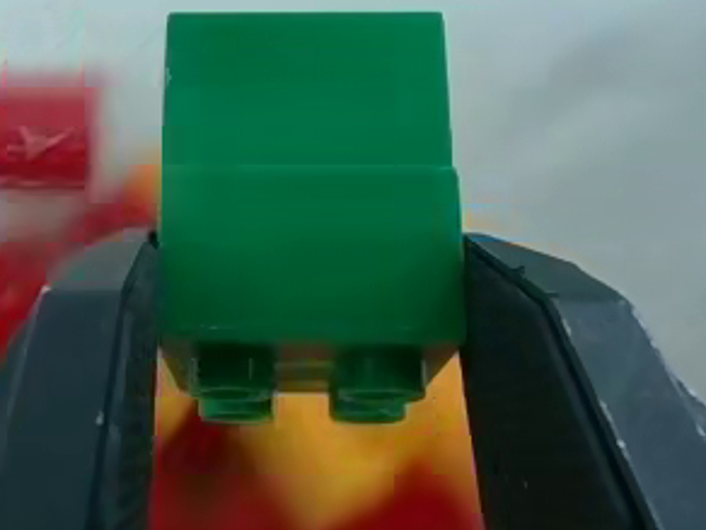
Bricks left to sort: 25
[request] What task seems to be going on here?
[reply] Picking up toy bricks
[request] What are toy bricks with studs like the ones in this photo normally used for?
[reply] They are normally used for snapping together to build toy structures.
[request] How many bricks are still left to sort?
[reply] There are 25 bricks left to sort.
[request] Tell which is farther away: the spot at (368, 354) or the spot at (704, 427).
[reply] spot at (368, 354)
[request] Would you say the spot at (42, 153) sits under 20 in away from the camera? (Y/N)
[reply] Y.
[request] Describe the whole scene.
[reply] Two dark gripper fingers hold what looks like a pair of stacked green toy bricks, with round studs pointing toward the bottom of the view. Behind them are blurry red and yellow-orange shapes, and the rest of the background is a pale grey-white.
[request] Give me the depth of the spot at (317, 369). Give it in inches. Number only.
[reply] 4.1
